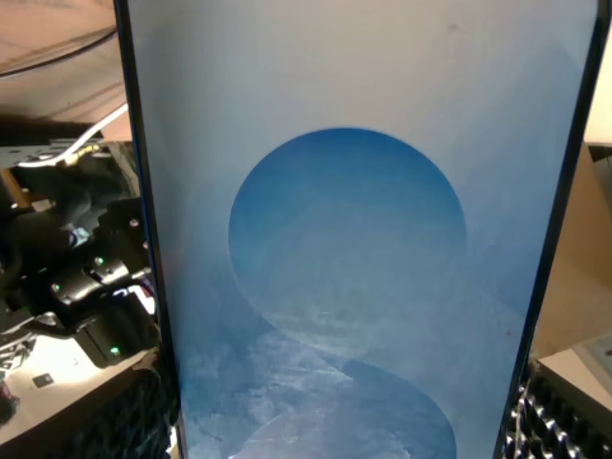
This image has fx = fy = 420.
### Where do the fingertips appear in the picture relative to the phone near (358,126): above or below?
below

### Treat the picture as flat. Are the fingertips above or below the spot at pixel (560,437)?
above

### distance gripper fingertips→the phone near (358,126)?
0.057 m

